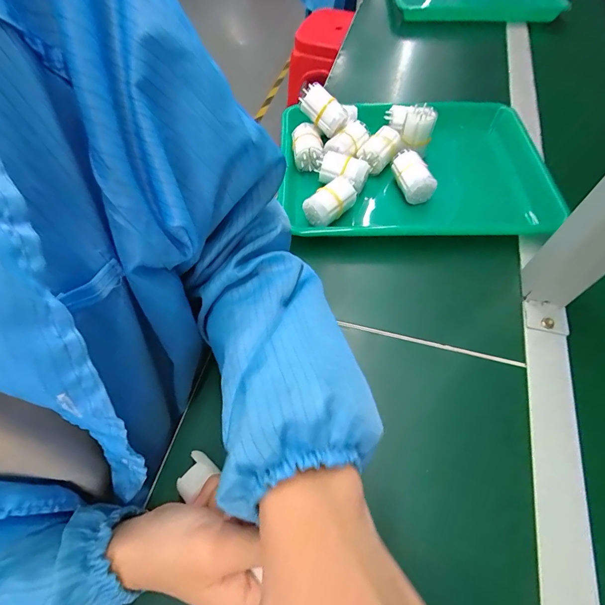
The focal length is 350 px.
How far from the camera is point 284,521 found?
6.08 inches

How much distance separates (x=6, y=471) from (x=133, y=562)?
0.094 m

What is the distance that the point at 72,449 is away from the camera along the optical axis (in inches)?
9.70

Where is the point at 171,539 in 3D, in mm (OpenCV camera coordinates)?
(-75, 137, 203)

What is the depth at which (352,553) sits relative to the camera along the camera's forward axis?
0.489ft

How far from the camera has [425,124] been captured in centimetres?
43.9

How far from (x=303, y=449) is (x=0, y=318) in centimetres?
13.1

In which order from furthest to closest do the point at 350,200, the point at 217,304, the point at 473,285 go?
the point at 350,200 → the point at 473,285 → the point at 217,304

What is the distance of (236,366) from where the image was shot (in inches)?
8.48

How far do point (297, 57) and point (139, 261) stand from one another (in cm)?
146.3

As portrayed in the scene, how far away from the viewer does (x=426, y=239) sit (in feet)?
1.361

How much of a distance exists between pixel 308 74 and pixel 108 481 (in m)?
1.441

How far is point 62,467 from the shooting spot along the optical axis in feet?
0.795

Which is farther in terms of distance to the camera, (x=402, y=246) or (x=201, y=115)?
(x=402, y=246)

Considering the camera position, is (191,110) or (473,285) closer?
(191,110)

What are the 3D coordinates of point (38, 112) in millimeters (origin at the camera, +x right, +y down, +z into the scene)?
(-112, -80, 148)

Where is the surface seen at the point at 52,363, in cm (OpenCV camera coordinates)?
(-9.7, 2.4, 13.7)

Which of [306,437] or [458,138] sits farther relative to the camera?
[458,138]

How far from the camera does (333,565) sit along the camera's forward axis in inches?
5.65

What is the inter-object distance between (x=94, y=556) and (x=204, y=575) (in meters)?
0.073

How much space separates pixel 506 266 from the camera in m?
0.384

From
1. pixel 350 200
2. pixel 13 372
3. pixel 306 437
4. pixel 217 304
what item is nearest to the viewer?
pixel 13 372

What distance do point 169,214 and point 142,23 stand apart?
8.1 centimetres
